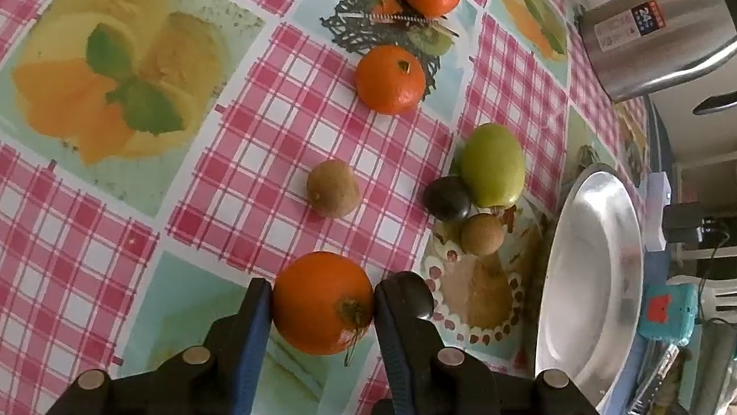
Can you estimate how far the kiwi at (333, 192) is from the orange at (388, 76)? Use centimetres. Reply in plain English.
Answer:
They're about 6.3 cm apart.
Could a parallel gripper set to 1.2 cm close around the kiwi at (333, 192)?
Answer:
No
